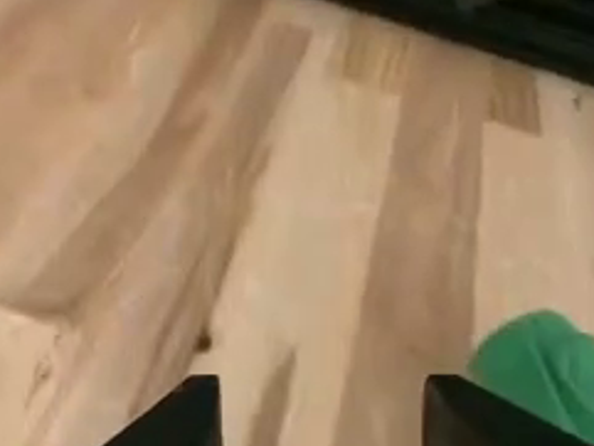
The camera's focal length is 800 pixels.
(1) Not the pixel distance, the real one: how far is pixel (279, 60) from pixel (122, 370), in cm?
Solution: 22.5
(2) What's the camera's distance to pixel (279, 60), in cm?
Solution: 42.9
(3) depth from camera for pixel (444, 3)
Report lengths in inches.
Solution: 19.2
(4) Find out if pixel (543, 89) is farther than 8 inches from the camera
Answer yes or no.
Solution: Yes
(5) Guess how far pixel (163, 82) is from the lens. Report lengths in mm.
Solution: 387
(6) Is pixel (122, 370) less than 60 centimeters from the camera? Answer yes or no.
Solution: Yes
